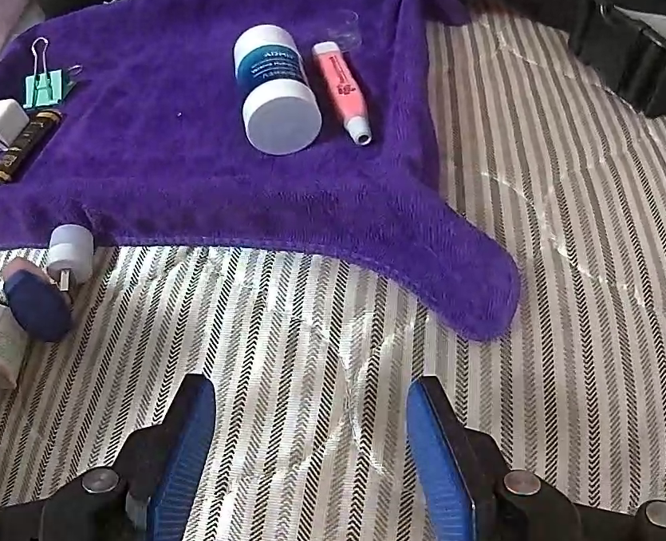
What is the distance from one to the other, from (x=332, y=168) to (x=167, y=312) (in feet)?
0.320

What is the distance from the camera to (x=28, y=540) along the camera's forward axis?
2.46 inches

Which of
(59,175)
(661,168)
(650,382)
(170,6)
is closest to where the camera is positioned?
(650,382)

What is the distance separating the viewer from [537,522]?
6.7 centimetres

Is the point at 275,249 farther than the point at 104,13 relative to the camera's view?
No

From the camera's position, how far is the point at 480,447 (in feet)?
0.294

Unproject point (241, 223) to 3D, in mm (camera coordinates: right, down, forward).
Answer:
(-37, -19, 195)

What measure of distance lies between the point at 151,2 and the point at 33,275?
247 millimetres

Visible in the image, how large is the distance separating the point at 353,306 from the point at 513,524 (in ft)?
0.397

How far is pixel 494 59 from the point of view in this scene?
0.872ft

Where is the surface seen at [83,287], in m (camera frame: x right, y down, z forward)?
(-0.118, 0.009, 0.211)

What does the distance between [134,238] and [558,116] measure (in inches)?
8.81

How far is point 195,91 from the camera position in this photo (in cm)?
27.8

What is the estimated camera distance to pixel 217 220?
7.70 inches

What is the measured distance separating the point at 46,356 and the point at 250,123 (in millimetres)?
142

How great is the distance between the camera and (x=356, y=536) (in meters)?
0.141

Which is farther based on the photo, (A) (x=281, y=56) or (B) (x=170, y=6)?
(B) (x=170, y=6)

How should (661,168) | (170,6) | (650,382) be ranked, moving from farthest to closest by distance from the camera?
(170,6), (661,168), (650,382)

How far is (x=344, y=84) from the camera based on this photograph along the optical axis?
239mm

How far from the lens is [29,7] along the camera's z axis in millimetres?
365

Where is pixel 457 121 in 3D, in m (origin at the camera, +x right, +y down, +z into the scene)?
(0.064, -0.076, 0.238)

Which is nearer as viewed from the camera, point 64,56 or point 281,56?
point 281,56

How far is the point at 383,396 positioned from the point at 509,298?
0.181ft
